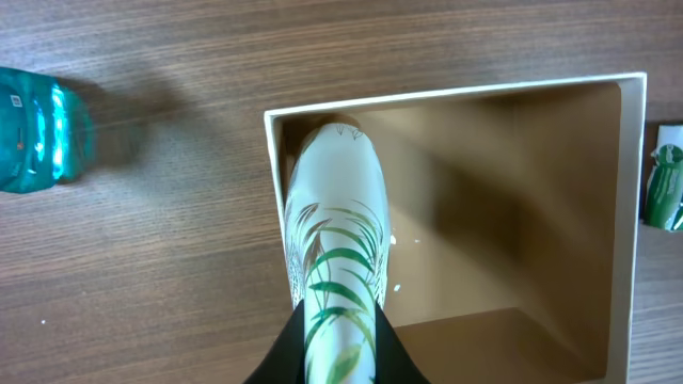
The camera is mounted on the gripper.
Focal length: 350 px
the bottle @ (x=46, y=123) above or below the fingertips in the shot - Above
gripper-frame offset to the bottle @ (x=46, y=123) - Left by 183 millimetres, up by 17 millimetres, forward by 139 millimetres
